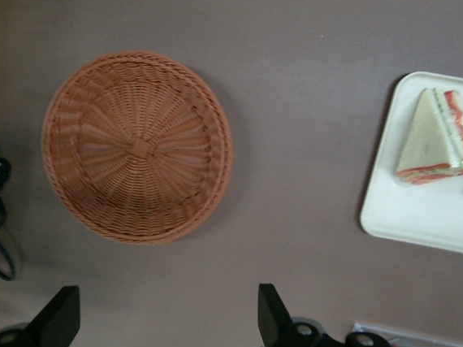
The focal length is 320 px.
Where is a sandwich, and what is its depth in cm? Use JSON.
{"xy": [435, 153], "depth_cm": 42.4}
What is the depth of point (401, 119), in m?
0.48
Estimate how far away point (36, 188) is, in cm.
55.4
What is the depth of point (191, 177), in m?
0.52
